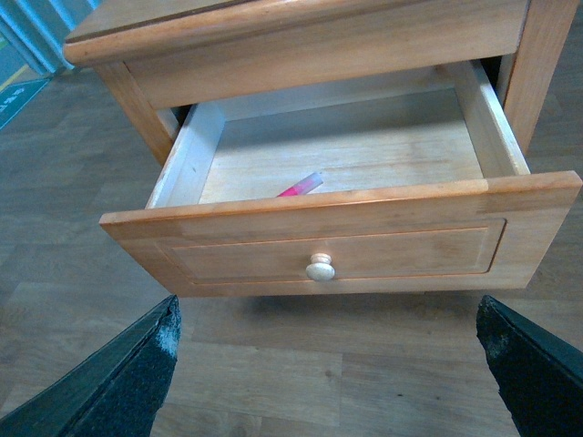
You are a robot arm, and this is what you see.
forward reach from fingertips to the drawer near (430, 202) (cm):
15
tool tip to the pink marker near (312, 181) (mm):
344
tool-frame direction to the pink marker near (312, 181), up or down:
down
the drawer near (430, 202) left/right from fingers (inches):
3 to the right
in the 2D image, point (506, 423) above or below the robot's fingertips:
below
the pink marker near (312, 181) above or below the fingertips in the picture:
above
